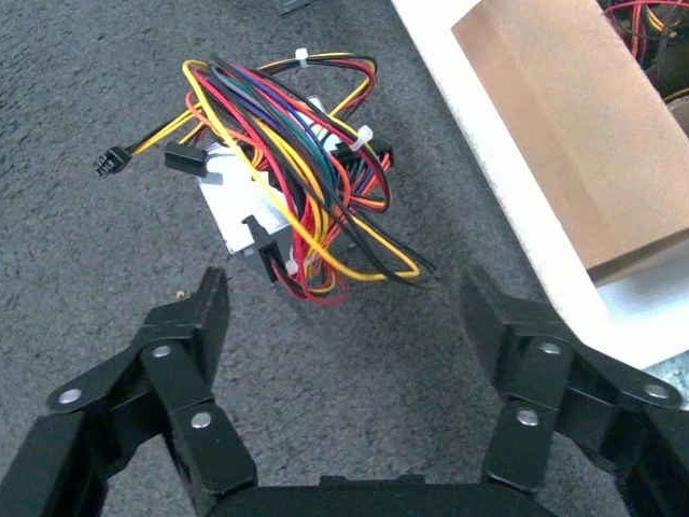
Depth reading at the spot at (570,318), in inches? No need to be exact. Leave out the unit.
13
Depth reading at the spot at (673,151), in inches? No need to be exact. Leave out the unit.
14
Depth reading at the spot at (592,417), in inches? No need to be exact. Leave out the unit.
4
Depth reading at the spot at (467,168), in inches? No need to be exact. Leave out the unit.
17
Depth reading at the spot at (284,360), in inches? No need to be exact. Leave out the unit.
16
